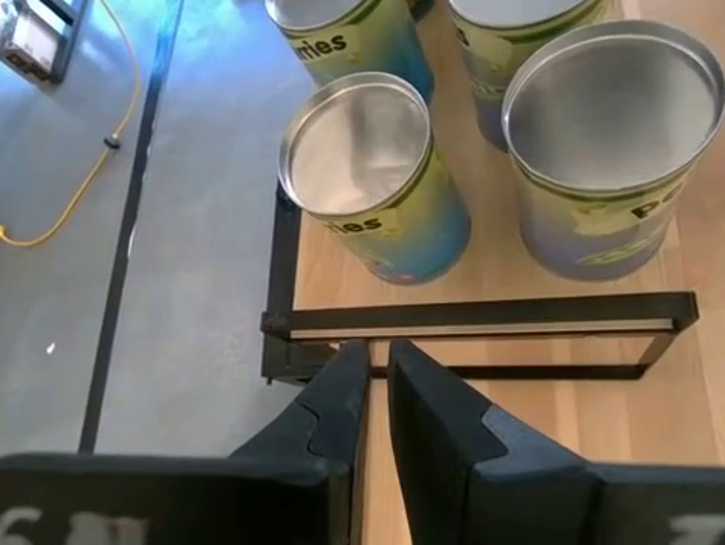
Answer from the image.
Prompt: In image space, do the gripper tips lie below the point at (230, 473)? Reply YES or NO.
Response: NO.

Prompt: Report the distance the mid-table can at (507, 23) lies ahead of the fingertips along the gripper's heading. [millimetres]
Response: 123 mm along the approach axis.

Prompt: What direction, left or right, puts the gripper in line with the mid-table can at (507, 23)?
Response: Pretty sure it's right.

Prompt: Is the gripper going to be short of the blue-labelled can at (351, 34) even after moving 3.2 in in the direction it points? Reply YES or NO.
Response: YES

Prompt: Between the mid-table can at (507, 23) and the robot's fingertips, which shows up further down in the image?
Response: The robot's fingertips are further down in the image.

